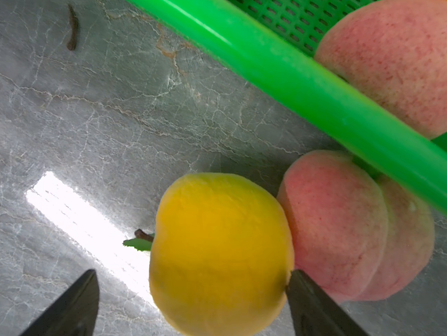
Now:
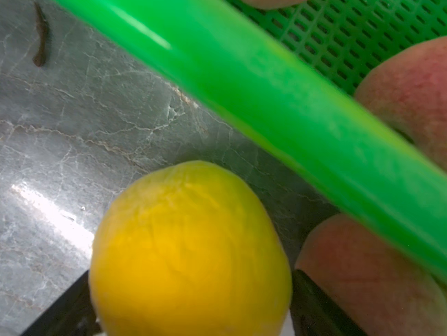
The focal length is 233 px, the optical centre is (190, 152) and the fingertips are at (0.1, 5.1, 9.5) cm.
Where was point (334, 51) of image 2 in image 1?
[301, 28]
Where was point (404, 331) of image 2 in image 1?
[351, 212]
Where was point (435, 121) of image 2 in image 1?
[356, 60]
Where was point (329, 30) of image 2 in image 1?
[296, 12]
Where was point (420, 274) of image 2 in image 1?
[359, 173]
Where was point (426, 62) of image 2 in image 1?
[352, 20]
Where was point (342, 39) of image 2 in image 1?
[307, 19]
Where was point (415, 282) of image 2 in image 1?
[356, 178]
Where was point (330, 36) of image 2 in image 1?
[297, 17]
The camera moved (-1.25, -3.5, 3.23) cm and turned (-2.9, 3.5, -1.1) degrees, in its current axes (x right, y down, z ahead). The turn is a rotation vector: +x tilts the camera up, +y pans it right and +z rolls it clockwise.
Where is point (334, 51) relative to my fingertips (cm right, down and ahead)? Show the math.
In image 1: (301, 28)
Lens distortion: small
Without the rotation = (301, 28) rotated by (2.9, -3.5, 1.1) degrees = (289, 18)
Shift in x = 289 - 334 = -45 px
Pixels from centre = 289 - 190 = 99 px
Depth = (focal length * move right - pixels from centre * move ahead) / shift = (233 * (-1.25) - 99 * 3.23) / (-45) = (-291.25 - 319.77) / (-45) = -611.02 / (-45) = 13.6 cm
Right of the camera ≈ 8.5 cm
Down from the camera ≈ -5.5 cm
From the fingertips = (right, down, depth) - fingertips = (8.5, -5.5, 13.6) - (0.1, 5.1, 9.5) = (8.4, -10.6, 4.1) cm
Would closing now pinch that exact spot? no
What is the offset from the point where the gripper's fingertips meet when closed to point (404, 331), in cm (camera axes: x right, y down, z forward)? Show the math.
In image 1: (351, 212)
Lens distortion: small
Without the rotation = (351, 212) rotated by (2.9, -3.5, 1.1) degrees = (328, 200)
Shift in y = 200 - 331 = -131 px
Pixels from centre = 200 - 152 = 48 px
Depth = (focal length * move down - pixels from centre * move ahead) / shift = (233 * (-3.5) - 48 * 3.23) / (-131) = (-815.5 - 155.04) / (-131) = -970.54 / (-131) = 7.4 cm
Right of the camera ≈ 6.8 cm
Down from the camera ≈ 5.3 cm
From the fingertips = (right, down, depth) - fingertips = (6.8, 5.3, 7.4) - (0.1, 5.1, 9.5) = (6.7, 0.2, -2.1) cm
Would closing now pinch that exact spot? no
